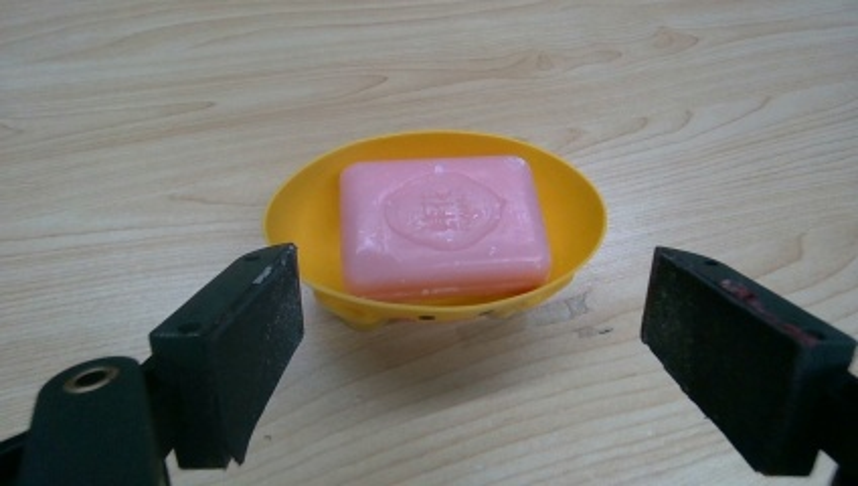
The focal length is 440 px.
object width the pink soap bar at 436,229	7.4 cm
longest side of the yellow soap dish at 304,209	12.5 cm
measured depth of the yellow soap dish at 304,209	16.9 cm
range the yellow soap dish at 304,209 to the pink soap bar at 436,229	5.2 cm
